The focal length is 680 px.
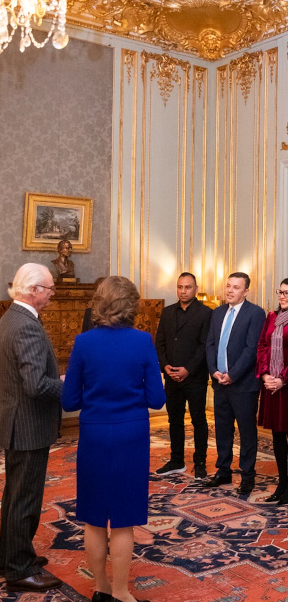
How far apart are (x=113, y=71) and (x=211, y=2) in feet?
4.45

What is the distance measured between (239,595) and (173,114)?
6.34m

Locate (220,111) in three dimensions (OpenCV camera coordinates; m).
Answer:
(0.99, -2.44, 8.67)

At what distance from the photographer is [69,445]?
643 cm

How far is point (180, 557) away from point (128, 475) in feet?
3.80

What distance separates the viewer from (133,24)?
25.9 ft

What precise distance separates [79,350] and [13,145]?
15.8 feet

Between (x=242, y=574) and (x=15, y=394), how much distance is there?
4.99ft

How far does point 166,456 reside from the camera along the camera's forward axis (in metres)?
6.02

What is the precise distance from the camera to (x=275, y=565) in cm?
369

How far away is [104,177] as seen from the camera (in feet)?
25.8

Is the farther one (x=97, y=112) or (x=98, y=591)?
(x=97, y=112)

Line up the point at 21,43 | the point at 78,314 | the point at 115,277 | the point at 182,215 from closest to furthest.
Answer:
the point at 115,277
the point at 21,43
the point at 78,314
the point at 182,215

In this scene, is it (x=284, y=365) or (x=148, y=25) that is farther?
(x=148, y=25)

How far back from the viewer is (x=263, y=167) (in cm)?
805

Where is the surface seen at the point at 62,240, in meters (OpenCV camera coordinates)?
(-0.90, -0.67, 7.47)

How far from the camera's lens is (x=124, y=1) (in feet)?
25.1

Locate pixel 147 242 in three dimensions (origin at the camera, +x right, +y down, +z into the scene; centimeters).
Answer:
(5, -72, 826)

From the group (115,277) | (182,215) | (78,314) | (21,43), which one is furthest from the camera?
(182,215)

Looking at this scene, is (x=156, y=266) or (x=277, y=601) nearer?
(x=277, y=601)

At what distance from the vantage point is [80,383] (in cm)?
295

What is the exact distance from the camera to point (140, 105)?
8.15 metres

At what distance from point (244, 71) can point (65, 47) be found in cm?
226
